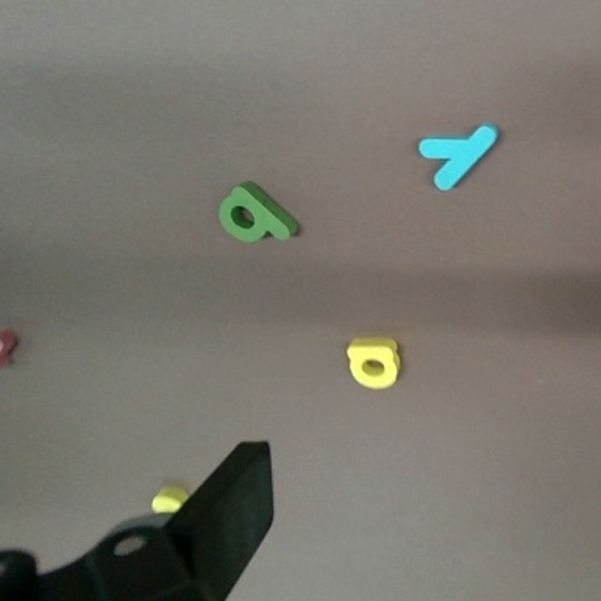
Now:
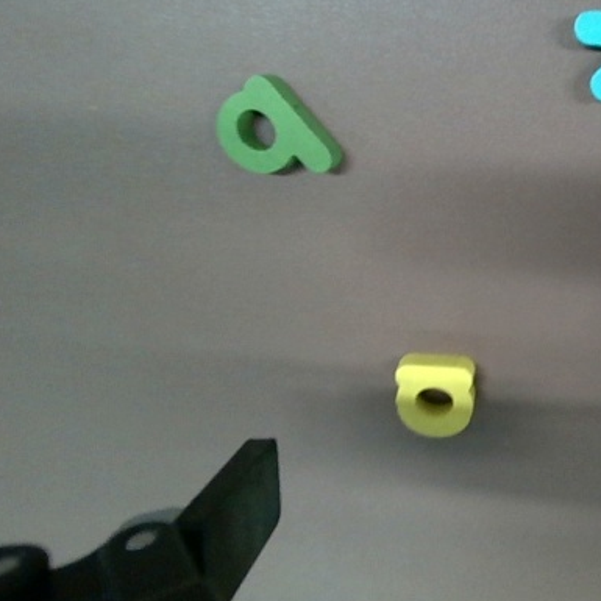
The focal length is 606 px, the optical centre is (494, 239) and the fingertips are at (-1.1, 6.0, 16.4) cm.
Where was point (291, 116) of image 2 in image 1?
[262, 208]
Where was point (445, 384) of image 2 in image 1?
[378, 357]
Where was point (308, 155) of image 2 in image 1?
[275, 230]
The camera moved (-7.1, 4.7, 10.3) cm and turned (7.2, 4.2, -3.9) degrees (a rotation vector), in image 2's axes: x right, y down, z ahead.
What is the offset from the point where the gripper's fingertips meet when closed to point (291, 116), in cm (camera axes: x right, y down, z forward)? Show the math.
Same point in image 1: (262, 208)
Lens distortion: small
Without the rotation = (262, 208) rotated by (-7.2, -4.2, 3.9) degrees = (210, 267)
Parallax in y = 267 - 116 = 151 px
Pixels from centre = 267 - 239 = 28 px
Depth = (focal length * move down - pixels from centre * move ahead) / parallax = (606 * 4.7 - 28 * 10.3) / 151 = (2848.2 - 288.4) / 151 = 2559.8 / 151 = 17.0 cm
Right of the camera = (x - centre x) * depth / focal length = (291 - 494) * 17.0 / 606 = -5.7 cm
Down from the camera = (y - centre y) * depth / focal length = (116 - 239) * 17.0 / 606 = -3.5 cm
Offset = (right, down, depth) - fingertips = (-5.7, -3.5, 17.0) - (-1.1, 6.0, 16.4) = (-4.6, -9.5, 0.6) cm
Between the fingers? no
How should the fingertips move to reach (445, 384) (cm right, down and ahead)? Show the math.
Same point in image 1: (378, 357)
Lens distortion: small
Without the rotation = (378, 357) rotated by (-7.2, -4.2, 3.9) degrees = (316, 431)
Parallax in x = 316 - 445 = -129 px
Pixels from centre = 316 - 494 = -178 px
Depth = (focal length * move right - pixels from centre * move ahead) / parallax = (606 * (-7.1) - (-178) * 10.3) / (-129) = (-4302.6 - (-1833.4)) / (-129) = -2469.2 / (-129) = 19.1 cm
Right of the camera = (x - centre x) * depth / focal length = (445 - 494) * 19.1 / 606 = -1.5 cm
Down from the camera = (y - centre y) * depth / focal length = (384 - 239) * 19.1 / 606 = 4.6 cm
Offset = (right, down, depth) - fingertips = (-1.5, 4.6, 19.1) - (-1.1, 6.0, 16.4) = (-0.4, -1.4, 2.7) cm
Between the fingers? no
